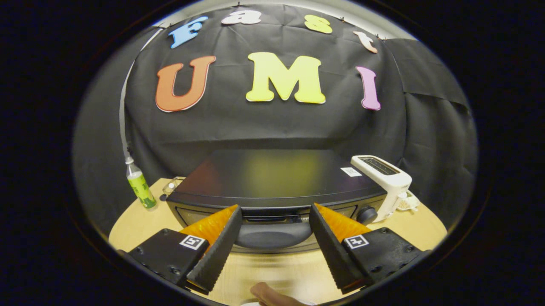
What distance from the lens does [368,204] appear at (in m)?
0.156

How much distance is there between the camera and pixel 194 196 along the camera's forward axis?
14.7 cm

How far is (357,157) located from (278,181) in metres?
0.320

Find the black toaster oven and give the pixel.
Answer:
[276, 182]

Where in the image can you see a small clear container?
(172,185)

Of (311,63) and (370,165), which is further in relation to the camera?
(311,63)

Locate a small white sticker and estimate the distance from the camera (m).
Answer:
(351, 171), 0.223 m

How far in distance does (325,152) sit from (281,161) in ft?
0.409

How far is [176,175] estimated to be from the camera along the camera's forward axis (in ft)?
1.695

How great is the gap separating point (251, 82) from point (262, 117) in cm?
18.1

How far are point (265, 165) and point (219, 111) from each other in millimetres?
373

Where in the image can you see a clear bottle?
(139, 187)

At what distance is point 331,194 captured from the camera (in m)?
0.164

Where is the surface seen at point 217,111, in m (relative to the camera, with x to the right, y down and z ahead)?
(-0.222, -0.206, 0.474)

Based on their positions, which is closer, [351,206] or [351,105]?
[351,206]

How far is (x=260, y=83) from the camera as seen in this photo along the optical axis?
478mm

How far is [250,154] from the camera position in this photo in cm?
30.2

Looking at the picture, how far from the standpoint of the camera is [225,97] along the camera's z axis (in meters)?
0.467

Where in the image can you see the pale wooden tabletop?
[272, 271]

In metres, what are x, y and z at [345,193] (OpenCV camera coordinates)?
(0.092, 0.053, 0.163)

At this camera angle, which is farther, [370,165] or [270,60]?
[270,60]

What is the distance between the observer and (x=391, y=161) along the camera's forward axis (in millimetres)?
700

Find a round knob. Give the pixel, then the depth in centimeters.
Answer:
[367,214], 15.4 centimeters
